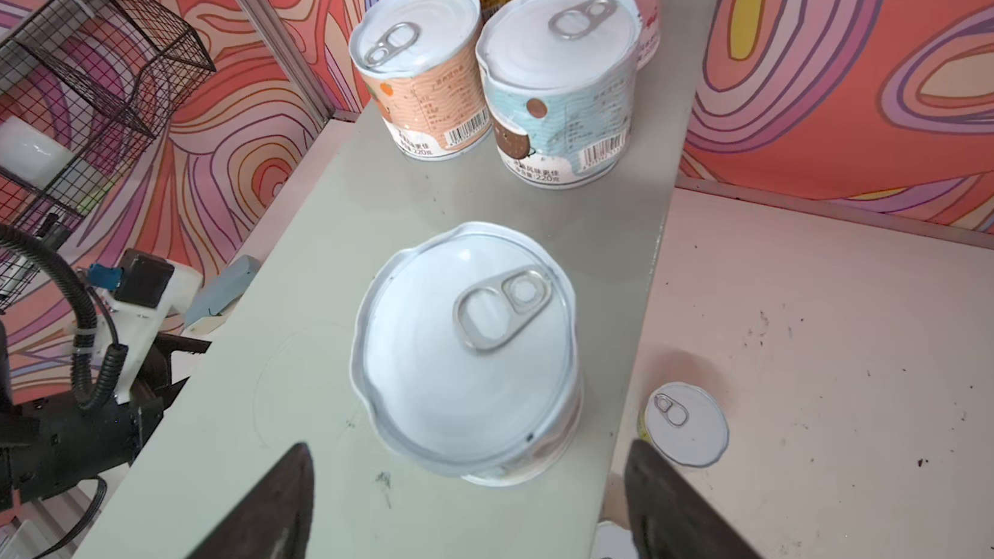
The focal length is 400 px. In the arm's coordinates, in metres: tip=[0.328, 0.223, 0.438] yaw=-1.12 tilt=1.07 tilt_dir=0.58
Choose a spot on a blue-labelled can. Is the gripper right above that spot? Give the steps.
Blue-labelled can: pixel (465, 355)
Spot straight below the gripper: (473, 471)
Gap right in the picture ≈ -0.002 m
Gap up in the picture ≈ 0.029 m
Picture right, in the arm's axes = (cos(yaw), sin(yaw)) = (cos(-1.12), sin(-1.12)) = (0.436, -0.900)
Picture up, in the arm's axes = (-sin(yaw), cos(yaw)) = (0.900, 0.436)
Move = gap right · picture right + gap up · picture up = -0.002 · (0.436, -0.900) + 0.029 · (0.900, 0.436) = (0.025, 0.014) m
Goal = tip + move = (0.328, 0.223) + (0.025, 0.014) = (0.353, 0.237) m
Distance to move = √(0.025² + 0.014²) = 0.029 m
Lined up (within 0.02 m)? 0.029 ≥ 0.02, so no
